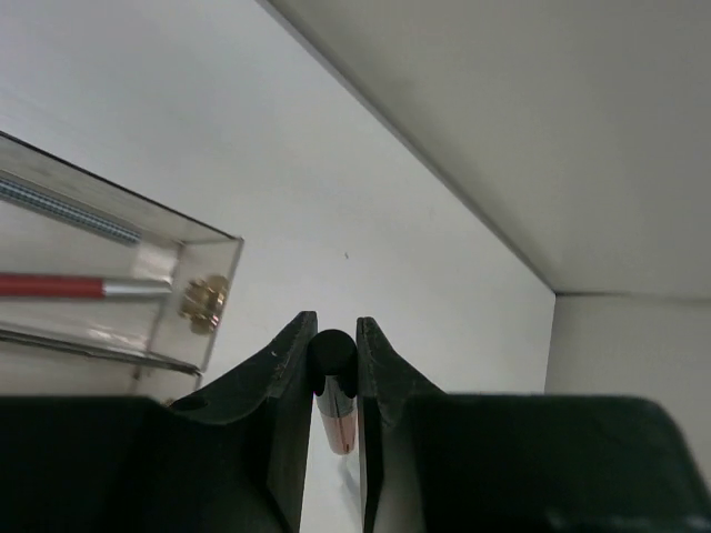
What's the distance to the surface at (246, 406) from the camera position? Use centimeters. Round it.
7
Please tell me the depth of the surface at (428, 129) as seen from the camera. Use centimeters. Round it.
50
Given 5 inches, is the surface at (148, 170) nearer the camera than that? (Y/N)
N.
